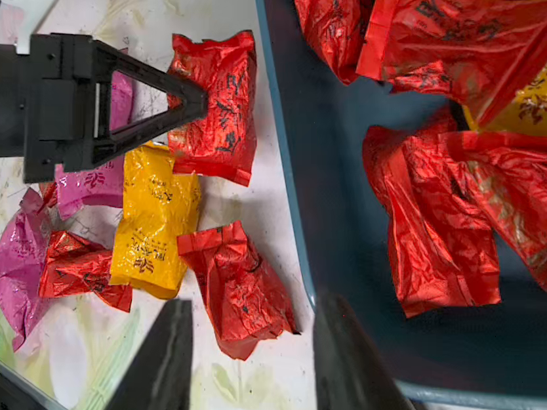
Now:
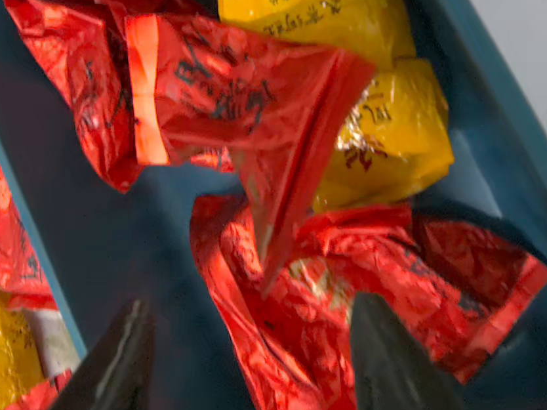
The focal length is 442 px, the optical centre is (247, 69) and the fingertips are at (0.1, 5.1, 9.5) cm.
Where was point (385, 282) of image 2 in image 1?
[534, 205]
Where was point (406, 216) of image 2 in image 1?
out of view
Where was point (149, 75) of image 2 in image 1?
[387, 10]
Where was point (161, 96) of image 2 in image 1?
[397, 23]
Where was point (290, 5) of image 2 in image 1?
out of view
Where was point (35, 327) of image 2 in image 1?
[203, 196]
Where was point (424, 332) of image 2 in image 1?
out of view
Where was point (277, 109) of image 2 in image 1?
[511, 29]
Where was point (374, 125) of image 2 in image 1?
out of view
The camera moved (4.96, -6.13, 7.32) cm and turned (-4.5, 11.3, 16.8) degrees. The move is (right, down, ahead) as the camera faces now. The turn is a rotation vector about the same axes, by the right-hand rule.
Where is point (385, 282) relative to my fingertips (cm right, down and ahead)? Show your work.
In image 1: (534, 205)
Lens distortion: small
Without the rotation = (534, 205) rotated by (4.5, -11.3, -16.8) degrees = (439, 90)
Disparity in y = 90 - 282 = -192 px
Pixels from centre = 90 - 69 = 21 px
Depth = (focal length · move down - pixels from centre · move ahead) / disparity = (442 · (-6.13) - 21 · 7.32) / (-192) = (-2709.46 - 153.72) / (-192) = -2863.18 / (-192) = 14.9 cm
Right of the camera ≈ 4.7 cm
Down from the camera ≈ 6.7 cm
Offset = (right, down, depth) - fingertips = (4.7, 6.7, 14.9) - (0.1, 5.1, 9.5) = (4.6, 1.6, 5.4) cm
Between the fingers? no
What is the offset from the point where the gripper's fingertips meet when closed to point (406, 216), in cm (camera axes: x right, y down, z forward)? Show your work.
In image 1: out of view, so can't triangulate
Estimated depth ≈ 14.5 cm
Right of the camera ≈ 5.3 cm
Down from the camera ≈ 4.5 cm
Offset = (right, down, depth) - fingertips = (5.3, 4.5, 14.5) - (0.1, 5.1, 9.5) = (5.2, -0.6, 5.0) cm
Between the fingers? no
